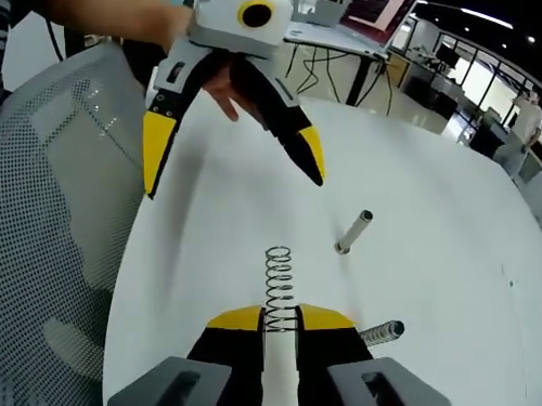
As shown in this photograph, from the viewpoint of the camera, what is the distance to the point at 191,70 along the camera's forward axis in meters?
0.134

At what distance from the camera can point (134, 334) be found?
0.139 m

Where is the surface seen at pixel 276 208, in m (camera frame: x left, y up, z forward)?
(-0.007, -0.006, 0.253)

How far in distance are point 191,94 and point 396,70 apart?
5222 millimetres

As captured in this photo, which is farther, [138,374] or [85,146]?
[85,146]

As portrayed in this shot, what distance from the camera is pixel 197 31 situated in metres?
0.129

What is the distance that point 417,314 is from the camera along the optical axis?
0.185 meters

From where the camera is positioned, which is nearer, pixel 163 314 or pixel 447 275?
pixel 163 314

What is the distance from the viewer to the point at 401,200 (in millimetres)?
303

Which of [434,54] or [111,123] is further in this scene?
[434,54]

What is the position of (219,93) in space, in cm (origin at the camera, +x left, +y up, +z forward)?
(5.5, 11.8, 22.4)

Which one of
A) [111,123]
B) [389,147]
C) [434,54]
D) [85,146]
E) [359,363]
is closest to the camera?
[359,363]

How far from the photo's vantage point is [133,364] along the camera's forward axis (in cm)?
12.1

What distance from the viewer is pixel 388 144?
417 millimetres

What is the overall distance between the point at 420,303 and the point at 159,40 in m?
0.392

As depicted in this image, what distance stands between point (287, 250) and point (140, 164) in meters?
0.211

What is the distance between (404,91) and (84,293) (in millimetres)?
5343

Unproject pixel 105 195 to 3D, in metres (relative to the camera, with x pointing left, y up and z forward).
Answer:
(0.178, 0.009, 0.201)

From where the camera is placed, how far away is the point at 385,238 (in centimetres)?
24.8

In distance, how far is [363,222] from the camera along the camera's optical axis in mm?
191

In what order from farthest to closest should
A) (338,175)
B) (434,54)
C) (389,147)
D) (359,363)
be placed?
(434,54)
(389,147)
(338,175)
(359,363)

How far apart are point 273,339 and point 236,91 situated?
23.0 cm

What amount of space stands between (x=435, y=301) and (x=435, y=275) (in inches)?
1.46
